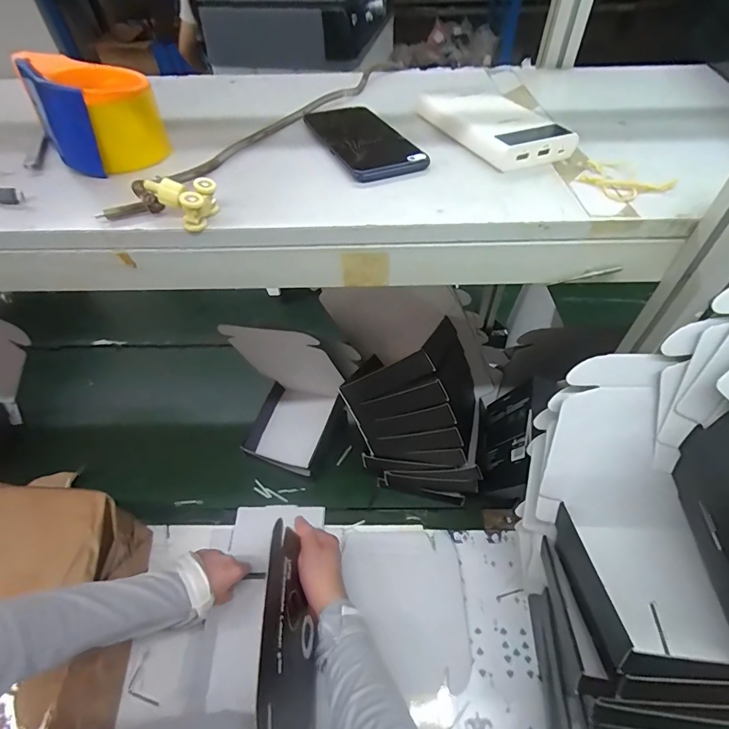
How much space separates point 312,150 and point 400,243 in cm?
16.2

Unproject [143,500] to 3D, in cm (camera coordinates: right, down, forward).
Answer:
(-40.3, 24.8, 75.0)

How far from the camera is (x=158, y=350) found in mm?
1011

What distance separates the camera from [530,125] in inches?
14.91

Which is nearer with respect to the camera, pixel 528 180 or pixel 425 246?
pixel 425 246

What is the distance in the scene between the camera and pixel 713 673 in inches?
12.78

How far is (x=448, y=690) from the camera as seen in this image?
570 millimetres

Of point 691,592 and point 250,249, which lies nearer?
point 250,249

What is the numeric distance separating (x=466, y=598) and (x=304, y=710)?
0.919 feet

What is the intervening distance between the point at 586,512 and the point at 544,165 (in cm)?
36.8

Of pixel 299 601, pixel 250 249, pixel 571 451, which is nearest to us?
pixel 250 249

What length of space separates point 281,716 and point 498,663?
32.5cm

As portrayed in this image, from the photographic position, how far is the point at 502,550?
0.683 metres

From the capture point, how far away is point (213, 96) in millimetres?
621

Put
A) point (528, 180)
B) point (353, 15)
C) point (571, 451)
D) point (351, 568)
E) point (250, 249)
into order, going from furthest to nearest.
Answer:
1. point (353, 15)
2. point (351, 568)
3. point (571, 451)
4. point (528, 180)
5. point (250, 249)

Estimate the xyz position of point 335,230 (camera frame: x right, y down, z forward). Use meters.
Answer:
(-0.022, -0.100, 0.308)

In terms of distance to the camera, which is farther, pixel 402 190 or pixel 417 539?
pixel 417 539

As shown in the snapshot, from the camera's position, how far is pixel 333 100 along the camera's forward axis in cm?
49.0

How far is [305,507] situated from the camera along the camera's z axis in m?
0.723

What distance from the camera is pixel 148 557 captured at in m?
0.677

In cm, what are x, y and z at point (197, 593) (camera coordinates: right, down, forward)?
(-21.9, 30.0, 53.9)

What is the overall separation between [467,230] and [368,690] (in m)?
0.427

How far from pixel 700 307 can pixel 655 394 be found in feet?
0.299
